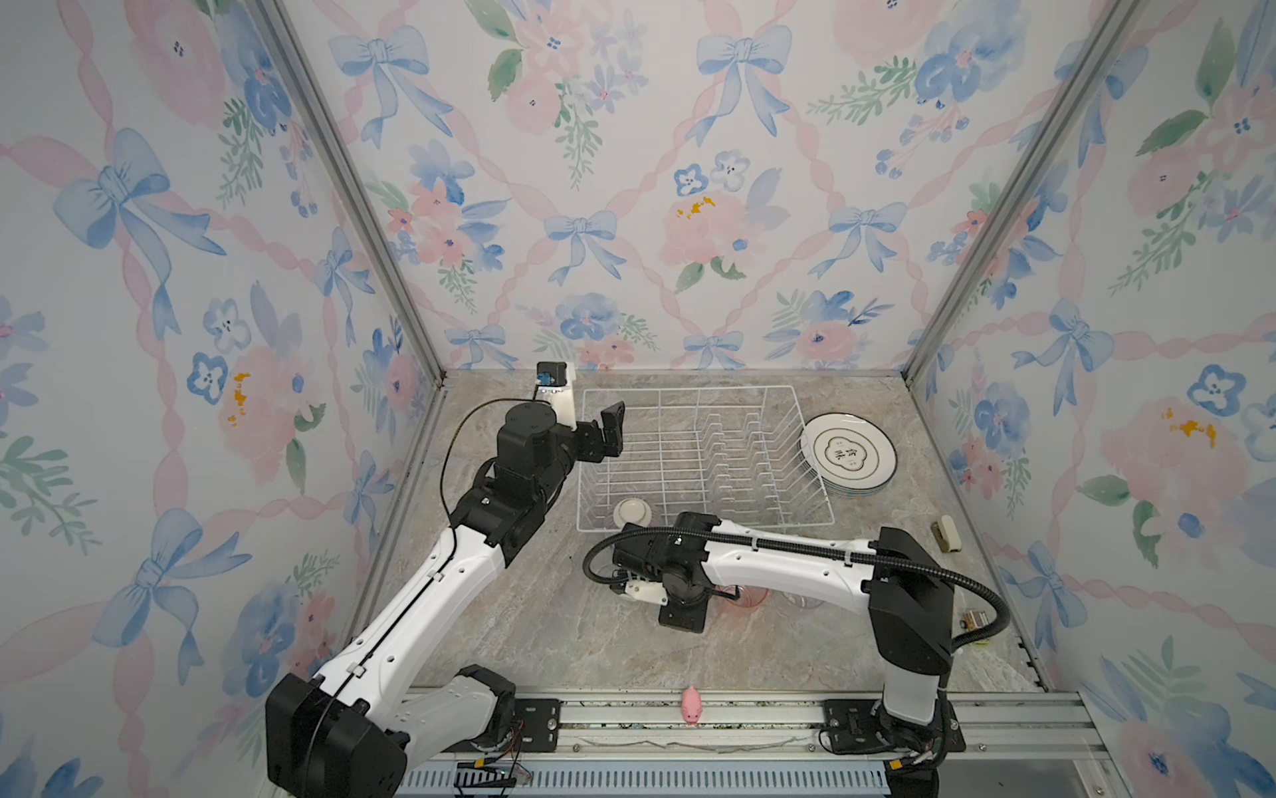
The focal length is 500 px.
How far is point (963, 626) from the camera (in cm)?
84.4
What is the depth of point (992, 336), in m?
0.994
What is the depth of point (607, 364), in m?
1.245
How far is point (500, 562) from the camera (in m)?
0.522
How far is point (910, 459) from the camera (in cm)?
107.0
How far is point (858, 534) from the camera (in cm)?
96.0
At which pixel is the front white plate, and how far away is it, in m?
(848, 451), 1.048 m
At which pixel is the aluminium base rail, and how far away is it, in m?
(1016, 729), 0.772 m
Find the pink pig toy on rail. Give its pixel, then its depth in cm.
(692, 703), 76.7 cm
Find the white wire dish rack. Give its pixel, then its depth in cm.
(735, 457), 108.1 cm
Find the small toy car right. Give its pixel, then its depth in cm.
(973, 622), 82.7 cm
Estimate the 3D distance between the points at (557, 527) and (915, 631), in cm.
67.0
